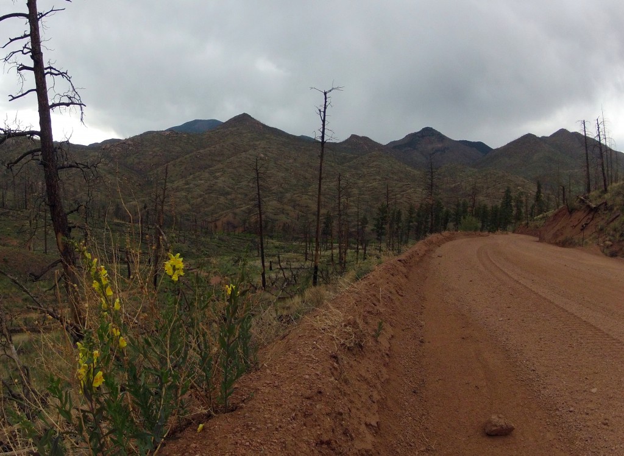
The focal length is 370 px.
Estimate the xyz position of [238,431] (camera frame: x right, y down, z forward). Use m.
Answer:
(-0.50, 1.38, 2.51)

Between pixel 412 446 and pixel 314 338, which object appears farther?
pixel 314 338

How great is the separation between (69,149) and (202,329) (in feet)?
25.1

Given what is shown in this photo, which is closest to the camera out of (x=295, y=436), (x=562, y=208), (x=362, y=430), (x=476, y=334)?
(x=295, y=436)

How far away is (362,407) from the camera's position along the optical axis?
3.57 m

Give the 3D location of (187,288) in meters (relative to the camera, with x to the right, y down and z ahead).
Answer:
(-1.31, 0.64, 3.88)

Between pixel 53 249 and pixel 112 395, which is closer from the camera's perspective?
pixel 112 395

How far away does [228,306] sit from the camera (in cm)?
276

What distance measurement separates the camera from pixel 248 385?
327 centimetres

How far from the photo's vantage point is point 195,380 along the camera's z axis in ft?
9.33

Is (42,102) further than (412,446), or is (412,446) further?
(42,102)

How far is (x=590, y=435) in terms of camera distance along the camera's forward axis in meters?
3.02

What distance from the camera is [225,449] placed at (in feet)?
7.52

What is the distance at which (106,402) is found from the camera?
1892mm

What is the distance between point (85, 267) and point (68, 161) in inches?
287

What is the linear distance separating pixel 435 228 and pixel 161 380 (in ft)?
227

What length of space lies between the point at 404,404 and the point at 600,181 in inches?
3485

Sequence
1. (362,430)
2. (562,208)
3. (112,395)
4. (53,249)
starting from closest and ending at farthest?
(112,395), (362,430), (562,208), (53,249)

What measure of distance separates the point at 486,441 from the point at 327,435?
146 centimetres

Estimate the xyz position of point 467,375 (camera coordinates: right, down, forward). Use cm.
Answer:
(185, 175, 439)

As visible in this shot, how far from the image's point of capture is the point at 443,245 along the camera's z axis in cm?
2056

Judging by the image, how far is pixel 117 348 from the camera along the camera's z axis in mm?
2207

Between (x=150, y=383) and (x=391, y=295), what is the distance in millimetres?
5713
